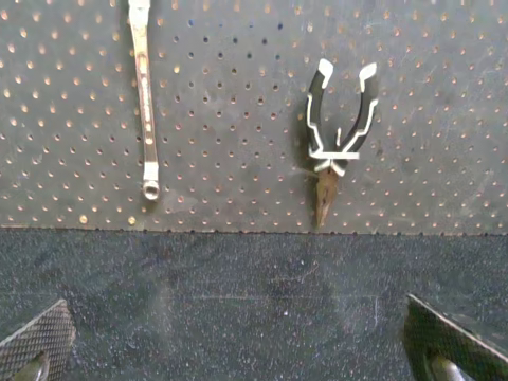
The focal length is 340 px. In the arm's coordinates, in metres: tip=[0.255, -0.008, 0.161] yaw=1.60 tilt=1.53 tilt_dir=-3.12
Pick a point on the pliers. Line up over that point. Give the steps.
Pliers: pixel (332, 146)
Spot straight below the gripper: below the image
Offset right in the image ≈ 0.092 m
Offset up in the image ≈ 0.259 m
Image right, in the arm's axes = (cos(yaw), sin(yaw)) = (cos(1.60), sin(1.60)) = (-0.029, 1.000)
Image up, in the arm's axes = (-sin(yaw), cos(yaw)) = (-1.000, -0.029)
Move = offset right × image right + offset up × image up = 0.092 × (-0.029, 1.000) + 0.259 × (-1.000, -0.029) = (-0.262, 0.084) m
Goal = tip + move = (0.255, -0.008) + (-0.262, 0.084) = (-0.007, 0.076) m
Length of the move = √((-0.262)² + 0.084²) = 0.275 m
Already lined up (within 0.02 m)? 0.275 ≥ 0.02, so no
